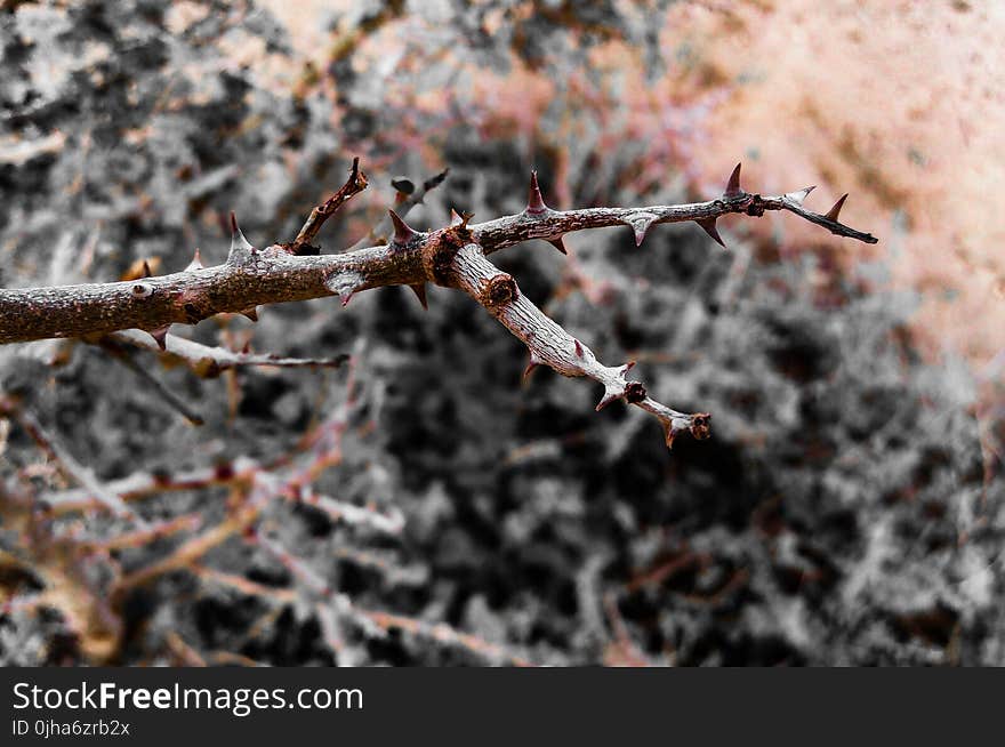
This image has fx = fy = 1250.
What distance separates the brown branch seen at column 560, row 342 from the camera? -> The brown branch seen at column 560, row 342 is at a depth of 8.8 in.
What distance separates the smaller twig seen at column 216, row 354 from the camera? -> The smaller twig seen at column 216, row 354 is at a depth of 12.1 in.
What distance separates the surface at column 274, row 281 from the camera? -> The surface at column 274, row 281 is at a depth of 9.4 in.
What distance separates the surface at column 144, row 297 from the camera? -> The surface at column 144, row 297 is at a depth of 9.5 in.
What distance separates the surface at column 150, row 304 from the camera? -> The surface at column 150, row 304 is at a depth of 9.5 in.
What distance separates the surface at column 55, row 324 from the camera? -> The surface at column 55, row 324 is at a depth of 9.7 in.
